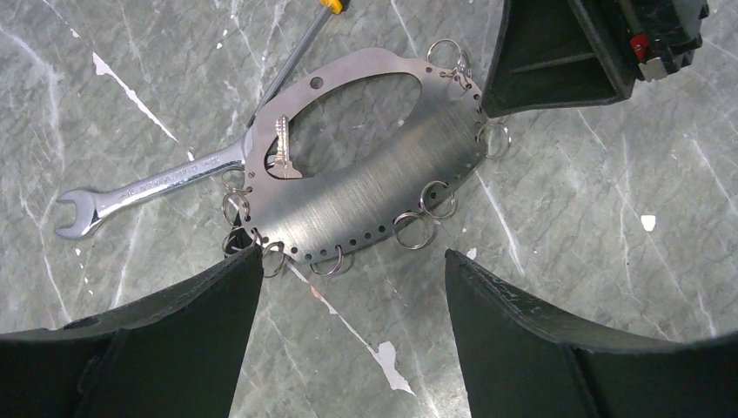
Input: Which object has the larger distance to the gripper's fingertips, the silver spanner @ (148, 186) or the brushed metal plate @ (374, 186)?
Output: silver spanner
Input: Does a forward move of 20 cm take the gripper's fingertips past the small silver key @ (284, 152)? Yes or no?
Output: yes
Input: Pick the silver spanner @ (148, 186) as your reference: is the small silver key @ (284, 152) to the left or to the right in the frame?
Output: right
